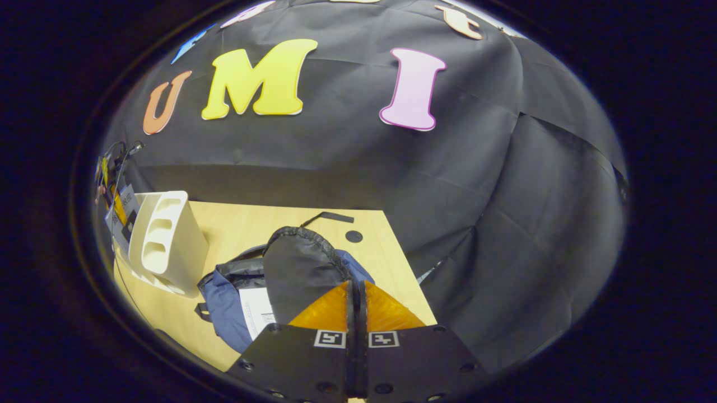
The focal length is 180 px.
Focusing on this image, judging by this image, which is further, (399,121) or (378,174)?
(378,174)

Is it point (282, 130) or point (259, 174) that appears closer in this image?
point (282, 130)

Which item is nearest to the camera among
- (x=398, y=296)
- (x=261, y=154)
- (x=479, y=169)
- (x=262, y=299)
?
(x=262, y=299)

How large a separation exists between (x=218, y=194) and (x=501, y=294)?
1.22 m

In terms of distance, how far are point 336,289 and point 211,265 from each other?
0.48m

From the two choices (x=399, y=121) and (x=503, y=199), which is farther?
(x=503, y=199)

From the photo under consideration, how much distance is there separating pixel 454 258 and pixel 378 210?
1.633 ft

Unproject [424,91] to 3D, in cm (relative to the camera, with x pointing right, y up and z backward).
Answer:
(20.2, 41.3, -37.9)

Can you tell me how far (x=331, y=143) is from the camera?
48.7 cm

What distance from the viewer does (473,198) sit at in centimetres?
63.0

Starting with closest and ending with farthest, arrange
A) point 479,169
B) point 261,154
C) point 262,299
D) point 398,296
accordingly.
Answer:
1. point 262,299
2. point 398,296
3. point 261,154
4. point 479,169

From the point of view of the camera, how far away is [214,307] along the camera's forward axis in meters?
0.27

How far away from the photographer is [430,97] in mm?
392

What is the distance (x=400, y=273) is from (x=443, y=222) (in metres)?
0.38

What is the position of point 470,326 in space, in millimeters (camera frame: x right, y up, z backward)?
(565, -590, -609)

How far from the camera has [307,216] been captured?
0.64 m

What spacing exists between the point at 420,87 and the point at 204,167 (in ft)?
2.52

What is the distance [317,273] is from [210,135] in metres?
0.63

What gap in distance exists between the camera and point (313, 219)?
63.4 cm

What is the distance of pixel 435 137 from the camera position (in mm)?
487

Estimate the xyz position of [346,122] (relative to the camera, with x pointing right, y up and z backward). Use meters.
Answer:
(-0.021, 0.302, -0.449)

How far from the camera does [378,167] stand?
55.7 centimetres

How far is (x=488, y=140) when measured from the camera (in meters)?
0.48
